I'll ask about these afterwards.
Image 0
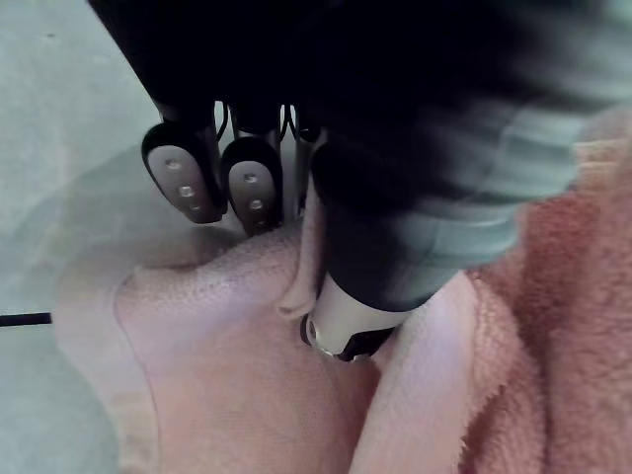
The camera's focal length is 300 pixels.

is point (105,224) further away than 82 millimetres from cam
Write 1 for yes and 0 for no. 1
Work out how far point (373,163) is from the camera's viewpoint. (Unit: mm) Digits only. 62
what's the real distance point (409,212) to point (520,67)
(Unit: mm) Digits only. 30
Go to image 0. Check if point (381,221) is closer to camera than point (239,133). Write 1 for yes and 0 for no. 1
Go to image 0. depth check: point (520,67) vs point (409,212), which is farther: point (409,212)
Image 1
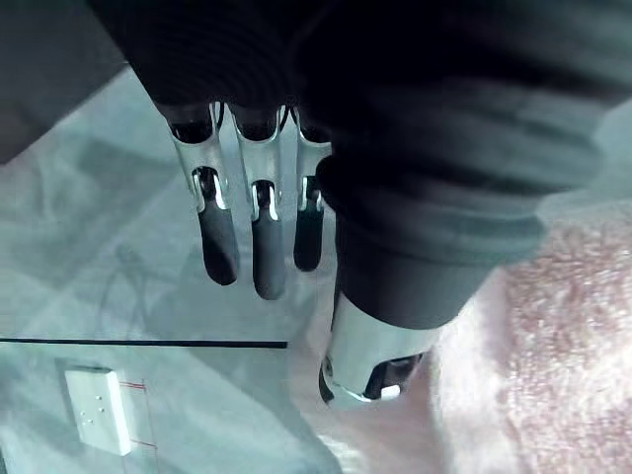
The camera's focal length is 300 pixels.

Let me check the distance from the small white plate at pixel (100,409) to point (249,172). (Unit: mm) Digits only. 356
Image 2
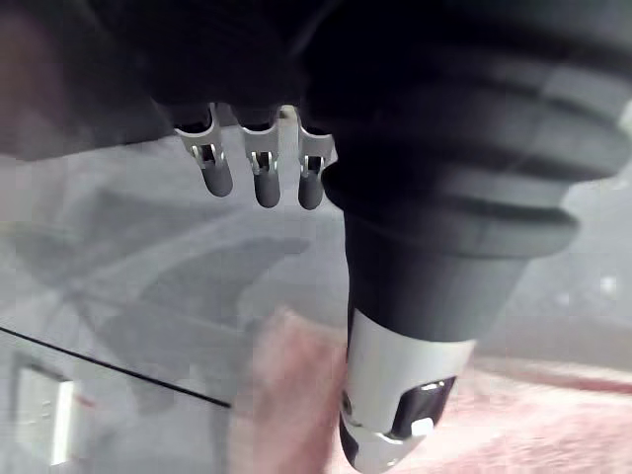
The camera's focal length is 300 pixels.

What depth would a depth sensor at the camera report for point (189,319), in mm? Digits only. 230
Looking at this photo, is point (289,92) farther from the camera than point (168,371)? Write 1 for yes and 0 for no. 0
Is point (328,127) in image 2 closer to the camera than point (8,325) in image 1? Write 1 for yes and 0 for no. 1
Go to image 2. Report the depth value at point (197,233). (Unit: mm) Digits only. 239
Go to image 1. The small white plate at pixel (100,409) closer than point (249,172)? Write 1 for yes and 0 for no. 0
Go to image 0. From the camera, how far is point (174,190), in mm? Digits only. 104
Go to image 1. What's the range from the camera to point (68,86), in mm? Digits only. 269
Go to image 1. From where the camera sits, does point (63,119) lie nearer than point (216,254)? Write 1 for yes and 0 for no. 0
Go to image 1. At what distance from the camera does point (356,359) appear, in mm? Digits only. 86
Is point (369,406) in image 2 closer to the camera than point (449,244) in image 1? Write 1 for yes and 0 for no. 0
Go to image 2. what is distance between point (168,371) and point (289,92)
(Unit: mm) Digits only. 237
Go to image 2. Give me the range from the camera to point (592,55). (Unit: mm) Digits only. 38
